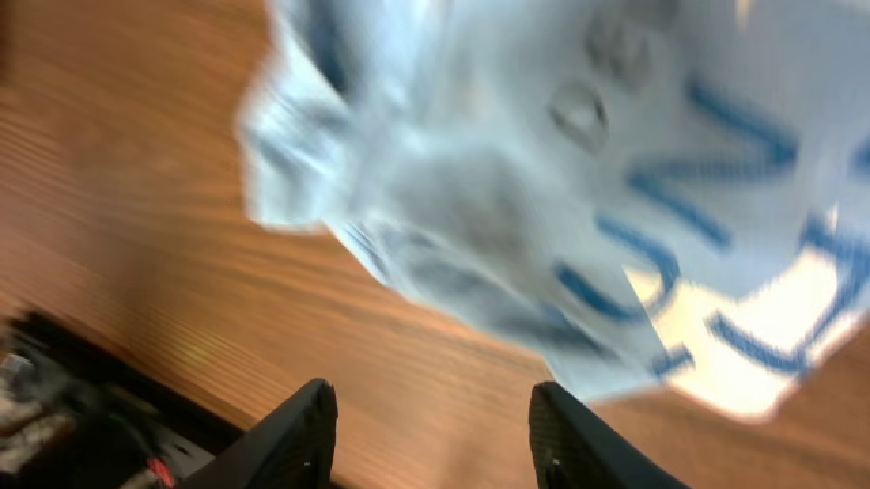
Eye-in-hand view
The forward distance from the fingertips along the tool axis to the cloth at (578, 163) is 4.1in.
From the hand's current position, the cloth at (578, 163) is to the right.
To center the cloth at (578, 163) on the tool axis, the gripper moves 2.3in right and 1.0in up.
